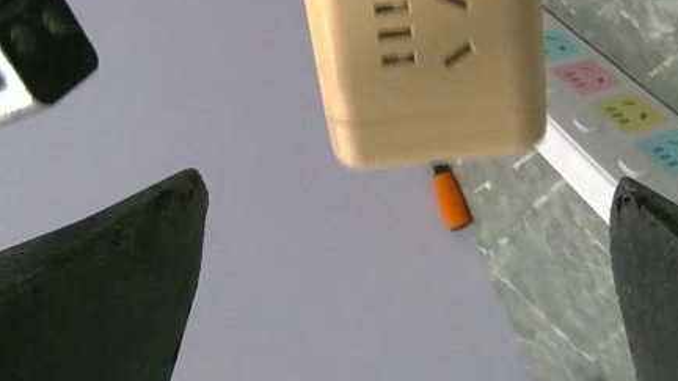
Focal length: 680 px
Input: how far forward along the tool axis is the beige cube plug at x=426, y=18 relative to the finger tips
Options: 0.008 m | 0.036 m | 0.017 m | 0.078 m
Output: 0.036 m
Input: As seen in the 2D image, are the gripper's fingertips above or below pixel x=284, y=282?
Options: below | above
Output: above
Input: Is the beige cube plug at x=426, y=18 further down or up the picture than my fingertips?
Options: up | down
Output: up
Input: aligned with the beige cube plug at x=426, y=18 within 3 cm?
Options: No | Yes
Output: Yes
